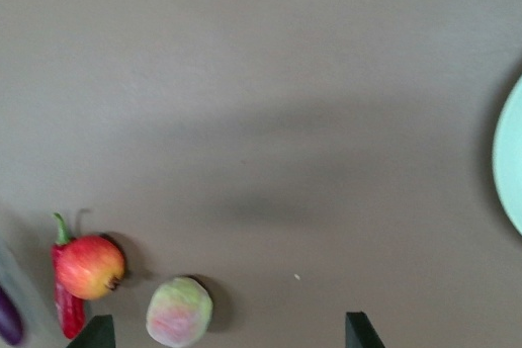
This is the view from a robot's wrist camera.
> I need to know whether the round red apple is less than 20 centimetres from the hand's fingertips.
No.
